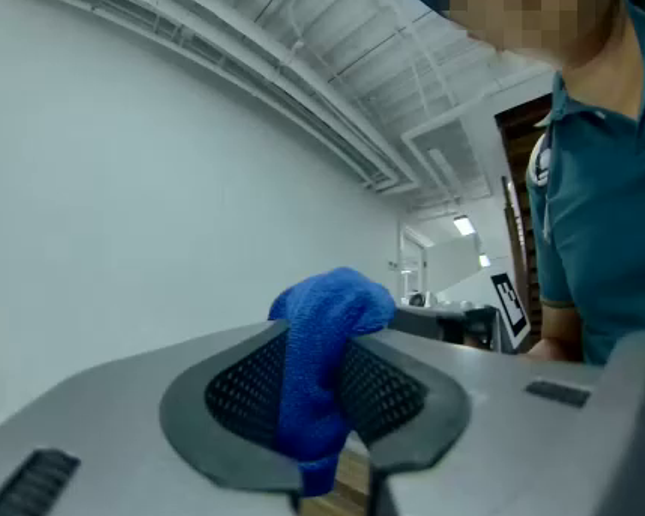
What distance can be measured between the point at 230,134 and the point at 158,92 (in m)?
0.525

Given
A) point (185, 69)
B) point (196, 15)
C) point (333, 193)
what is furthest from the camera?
point (333, 193)

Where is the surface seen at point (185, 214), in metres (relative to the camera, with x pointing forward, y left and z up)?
(1.076, 0.732, 0.211)

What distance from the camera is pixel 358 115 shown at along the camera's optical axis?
4.563 ft

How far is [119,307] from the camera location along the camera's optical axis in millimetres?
836

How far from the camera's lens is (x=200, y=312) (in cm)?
112.1

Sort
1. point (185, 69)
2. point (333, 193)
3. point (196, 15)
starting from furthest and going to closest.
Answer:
1. point (333, 193)
2. point (185, 69)
3. point (196, 15)

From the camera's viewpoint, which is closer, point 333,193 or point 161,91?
point 161,91

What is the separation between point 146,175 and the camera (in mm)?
914

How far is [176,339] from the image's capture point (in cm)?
101.8

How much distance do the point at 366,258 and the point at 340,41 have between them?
1.824 m

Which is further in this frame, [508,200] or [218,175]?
[508,200]

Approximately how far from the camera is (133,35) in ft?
2.280

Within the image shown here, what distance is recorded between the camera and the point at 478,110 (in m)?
1.290

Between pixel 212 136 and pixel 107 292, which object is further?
pixel 212 136

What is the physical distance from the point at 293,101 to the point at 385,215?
1596mm

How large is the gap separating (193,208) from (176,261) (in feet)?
0.980

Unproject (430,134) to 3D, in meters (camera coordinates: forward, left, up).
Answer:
(1.758, -1.010, 1.079)

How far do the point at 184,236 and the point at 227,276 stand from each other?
0.327 m

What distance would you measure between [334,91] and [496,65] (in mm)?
1264

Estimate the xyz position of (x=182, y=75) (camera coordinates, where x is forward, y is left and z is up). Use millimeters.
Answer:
(982, 891, 1115)

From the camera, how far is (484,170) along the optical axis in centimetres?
196.1

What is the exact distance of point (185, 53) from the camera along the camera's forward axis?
0.863 metres
